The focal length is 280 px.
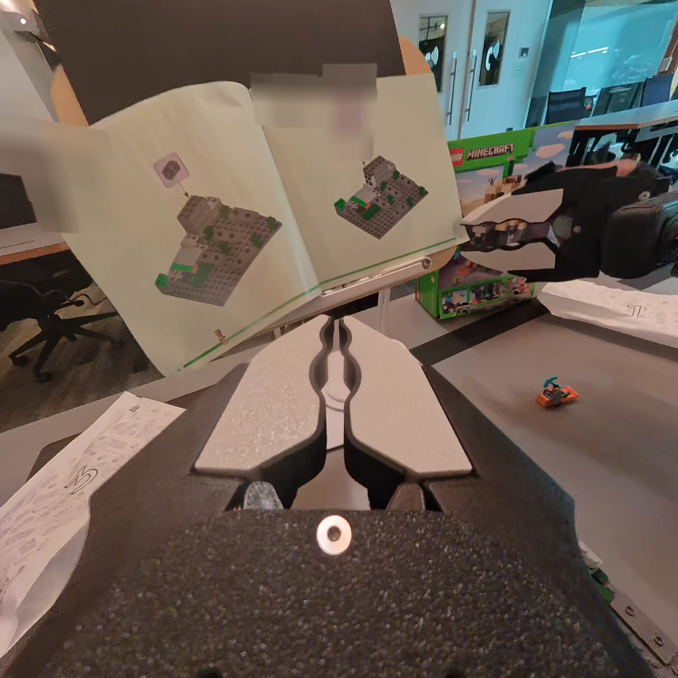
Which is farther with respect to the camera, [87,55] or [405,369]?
[87,55]

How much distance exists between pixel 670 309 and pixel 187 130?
67.8 cm

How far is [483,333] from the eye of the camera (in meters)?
0.470

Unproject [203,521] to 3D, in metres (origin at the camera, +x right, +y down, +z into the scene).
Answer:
(-0.026, 0.035, 0.054)

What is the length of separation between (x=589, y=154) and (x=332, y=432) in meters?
3.866

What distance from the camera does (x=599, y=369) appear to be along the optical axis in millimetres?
382

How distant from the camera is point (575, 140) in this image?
8.493 ft

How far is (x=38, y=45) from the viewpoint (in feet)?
10.098

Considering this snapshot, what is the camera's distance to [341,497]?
28.9 cm

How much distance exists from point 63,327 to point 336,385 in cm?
219.9

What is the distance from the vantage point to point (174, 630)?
0.039 m

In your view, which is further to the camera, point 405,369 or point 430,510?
point 405,369

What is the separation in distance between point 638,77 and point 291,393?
7.347 meters

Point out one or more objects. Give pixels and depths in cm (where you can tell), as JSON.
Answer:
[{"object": "green lego box", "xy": [488, 227]}, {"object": "grey table", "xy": [550, 458], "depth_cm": 29.5}, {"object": "stand", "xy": [374, 282], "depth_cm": 28.5}]

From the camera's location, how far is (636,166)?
0.222 m

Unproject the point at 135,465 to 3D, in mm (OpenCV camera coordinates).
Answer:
(-45, 28, 63)

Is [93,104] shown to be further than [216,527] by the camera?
Yes

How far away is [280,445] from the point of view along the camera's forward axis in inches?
2.69
